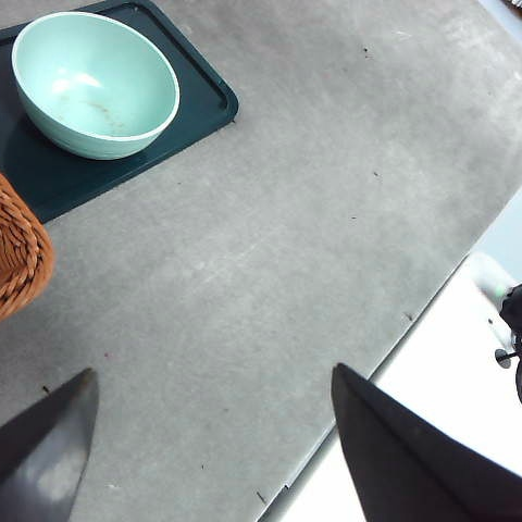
How far must I translate sideways so my jaws align with the bowl @ (95,82)?
1: left by 105 millimeters
2: right by 105 millimeters
1
What is the depth gap between the gripper fingertips and the bowl @ (95,82), along the approach direction only?
1: 345 millimeters
2: 1349 millimeters
3: 175 millimeters
4: 683 millimeters
1
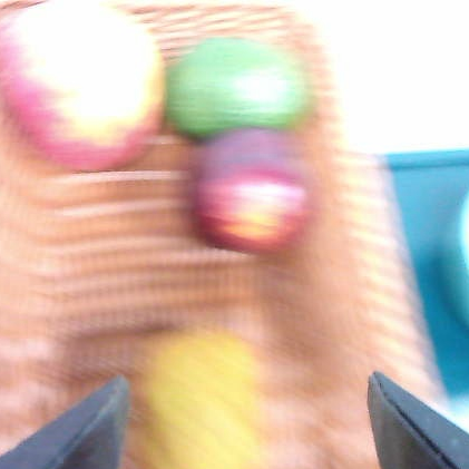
How far must I translate sideways so my jaws align with the green fruit @ (236,86) in millimeters?
Left by 8 millimeters
What is the depth gap between the gripper fingertips and the green fruit @ (236,86), along the approach direction only?
1: 87 millimeters
2: 333 millimeters
3: 170 millimeters
4: 651 millimeters
3
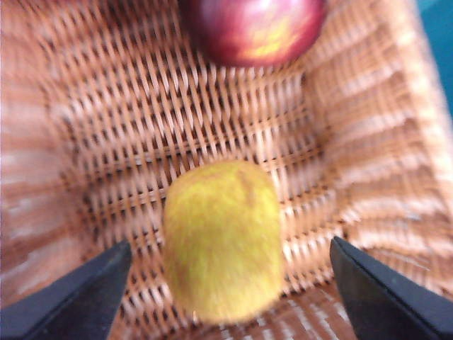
How far must I translate sideways so my jaws align with the brownish-yellow oval fruit @ (223,241) in millimeters?
Left by 4 millimeters
What is the depth gap between the gripper fingertips and the red-yellow apple @ (251,29), along the approach direction only?
1: 41 millimeters
2: 76 millimeters
1
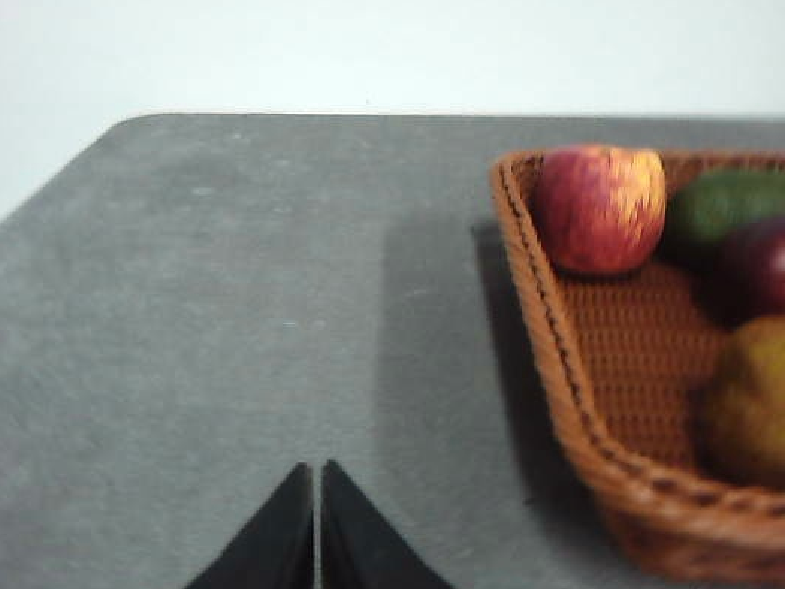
How far must I translate sideways so my jaws align with the basket @ (604,455)?
1: left by 86 millimeters
2: right by 86 millimeters
2
What is the depth gap between the gripper fingertips and the basket @ (604,455), along the approach direction only?
1: 75 millimeters
2: 328 millimeters
3: 157 millimeters
1
